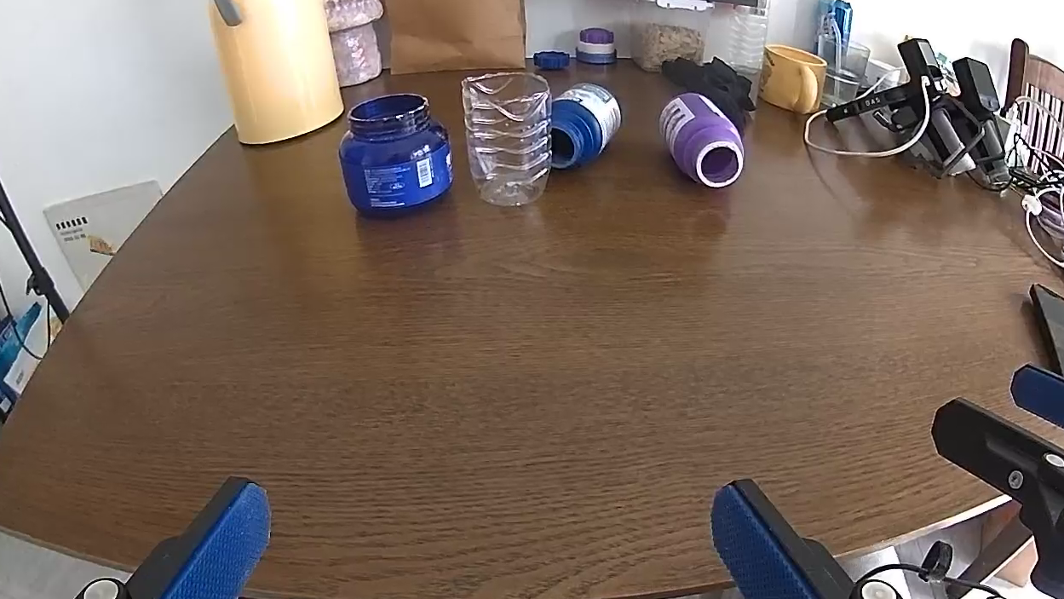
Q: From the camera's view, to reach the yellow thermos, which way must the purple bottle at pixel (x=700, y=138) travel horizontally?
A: Left
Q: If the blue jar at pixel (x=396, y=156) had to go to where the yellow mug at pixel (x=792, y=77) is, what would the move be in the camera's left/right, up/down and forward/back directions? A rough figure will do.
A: Right by 466 mm, up by 208 mm and forward by 181 mm
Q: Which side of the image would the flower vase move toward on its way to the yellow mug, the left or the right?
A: Right
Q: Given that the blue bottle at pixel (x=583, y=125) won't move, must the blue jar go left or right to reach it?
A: Right
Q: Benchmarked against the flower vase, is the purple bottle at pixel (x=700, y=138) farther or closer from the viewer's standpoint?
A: Closer
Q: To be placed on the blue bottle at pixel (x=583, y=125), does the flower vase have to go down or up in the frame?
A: Down
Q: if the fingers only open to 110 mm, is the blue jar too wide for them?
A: No
